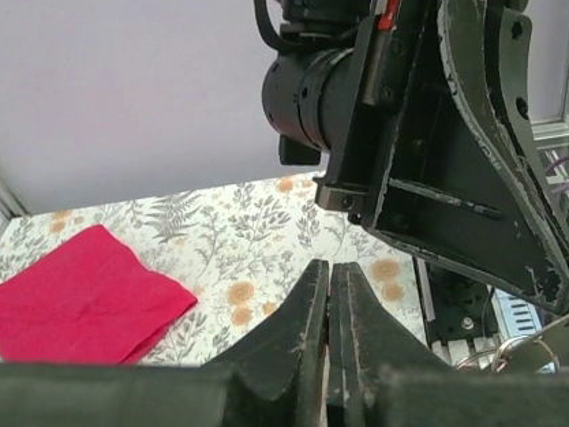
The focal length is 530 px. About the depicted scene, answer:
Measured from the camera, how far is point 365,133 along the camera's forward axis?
212mm

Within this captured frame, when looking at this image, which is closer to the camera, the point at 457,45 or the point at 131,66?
the point at 457,45

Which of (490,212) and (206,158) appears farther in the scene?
(206,158)

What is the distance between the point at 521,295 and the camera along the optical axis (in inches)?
6.56

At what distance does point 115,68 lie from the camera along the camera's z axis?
0.857 meters

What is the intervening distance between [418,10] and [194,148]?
784mm

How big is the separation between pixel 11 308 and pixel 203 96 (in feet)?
1.406

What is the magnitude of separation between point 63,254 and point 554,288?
84.3 cm

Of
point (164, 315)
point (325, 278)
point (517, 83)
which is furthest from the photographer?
point (164, 315)

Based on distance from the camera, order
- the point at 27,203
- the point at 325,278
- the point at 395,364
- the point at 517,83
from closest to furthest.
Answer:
the point at 395,364 < the point at 325,278 < the point at 517,83 < the point at 27,203

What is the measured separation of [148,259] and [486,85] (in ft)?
2.382

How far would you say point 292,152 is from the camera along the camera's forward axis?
325 mm

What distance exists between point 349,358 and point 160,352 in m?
0.670

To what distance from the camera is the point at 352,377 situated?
0.234 ft

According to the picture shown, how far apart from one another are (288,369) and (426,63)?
15.4 cm

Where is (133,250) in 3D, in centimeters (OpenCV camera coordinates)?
(-23.7, 5.8, 86.9)

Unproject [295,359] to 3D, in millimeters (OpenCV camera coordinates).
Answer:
(2, 22, 80)

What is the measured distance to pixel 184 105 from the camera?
0.892 metres

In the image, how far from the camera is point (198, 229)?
87.0 cm

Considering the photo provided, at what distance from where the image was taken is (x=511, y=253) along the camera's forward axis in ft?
0.561

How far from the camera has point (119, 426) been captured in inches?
1.29

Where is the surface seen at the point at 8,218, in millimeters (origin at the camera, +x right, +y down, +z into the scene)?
(-515, 10, 1049)

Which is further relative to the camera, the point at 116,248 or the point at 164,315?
the point at 116,248
